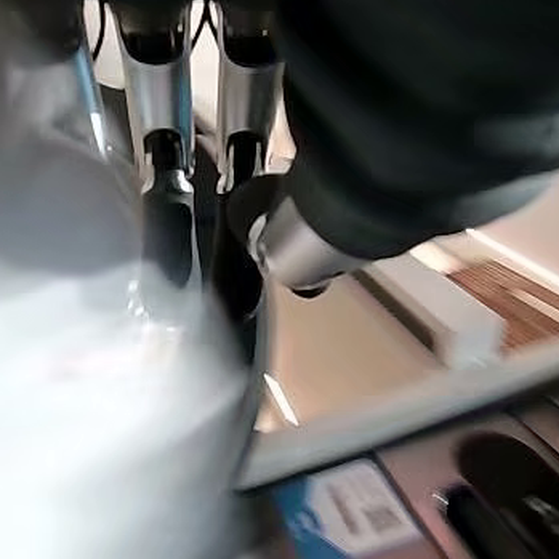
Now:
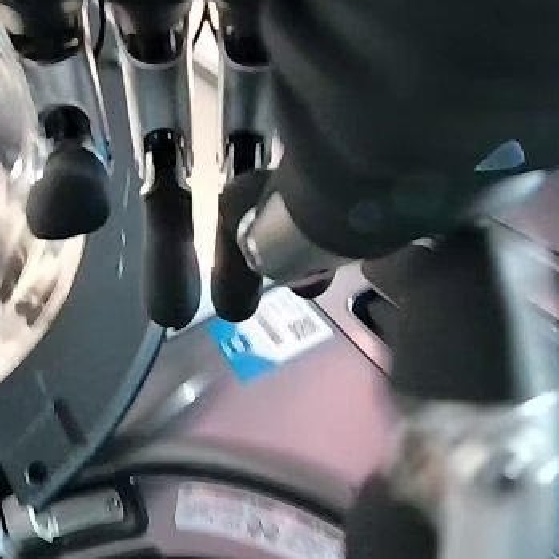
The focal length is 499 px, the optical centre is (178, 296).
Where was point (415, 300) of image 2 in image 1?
on the gripper
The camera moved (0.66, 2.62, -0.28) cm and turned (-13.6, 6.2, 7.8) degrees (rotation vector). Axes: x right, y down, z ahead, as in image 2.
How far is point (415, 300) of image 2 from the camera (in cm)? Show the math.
Same point in image 1: it moves with the camera, so can't triangulate
Estimated depth ≈ 7.3 cm
